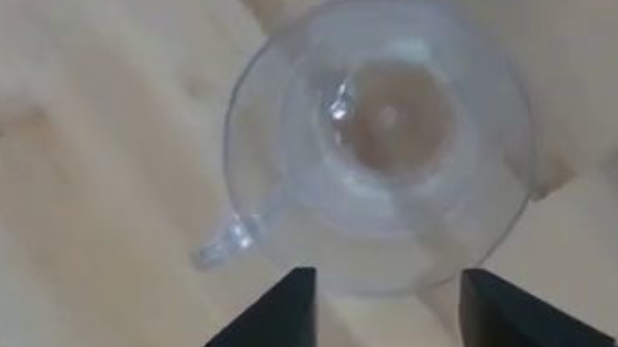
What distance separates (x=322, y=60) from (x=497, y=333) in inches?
5.88

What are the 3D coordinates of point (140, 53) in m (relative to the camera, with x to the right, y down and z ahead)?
(-0.062, -0.045, 0.233)

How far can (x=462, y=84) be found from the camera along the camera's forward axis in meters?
0.214

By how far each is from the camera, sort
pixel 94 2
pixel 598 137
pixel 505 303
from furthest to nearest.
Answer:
pixel 94 2 → pixel 598 137 → pixel 505 303

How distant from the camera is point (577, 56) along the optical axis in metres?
0.206

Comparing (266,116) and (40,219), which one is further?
(40,219)

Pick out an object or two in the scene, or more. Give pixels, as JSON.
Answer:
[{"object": "small clear glass cup", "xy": [378, 137]}]

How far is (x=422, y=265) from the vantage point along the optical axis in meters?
0.229

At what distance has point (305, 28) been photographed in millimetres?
221

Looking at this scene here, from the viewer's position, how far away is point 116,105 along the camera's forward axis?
0.239 metres

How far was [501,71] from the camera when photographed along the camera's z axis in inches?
8.32

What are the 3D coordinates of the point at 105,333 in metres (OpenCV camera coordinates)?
(-0.085, 0.067, 0.259)

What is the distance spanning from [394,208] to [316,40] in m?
0.067

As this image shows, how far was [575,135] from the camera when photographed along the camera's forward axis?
21.1 centimetres

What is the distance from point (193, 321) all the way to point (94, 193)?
0.065 metres

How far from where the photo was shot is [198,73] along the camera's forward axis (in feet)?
0.757

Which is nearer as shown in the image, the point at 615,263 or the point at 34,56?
the point at 615,263

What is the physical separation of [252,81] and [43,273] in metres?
0.121
